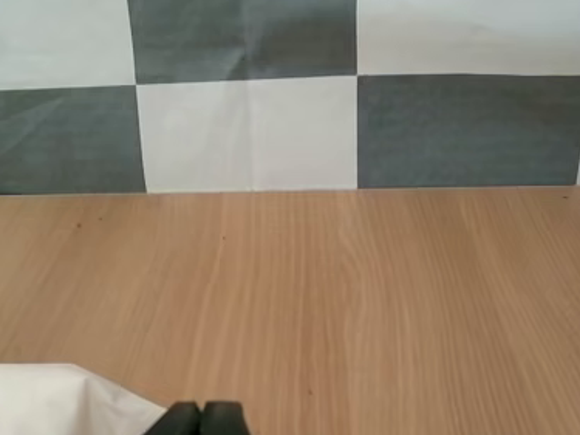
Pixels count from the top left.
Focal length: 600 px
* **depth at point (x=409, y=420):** 26.0 centimetres
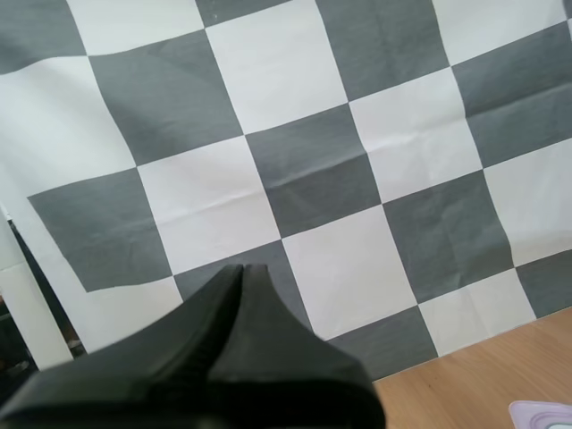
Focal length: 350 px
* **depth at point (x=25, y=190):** 45.7 centimetres
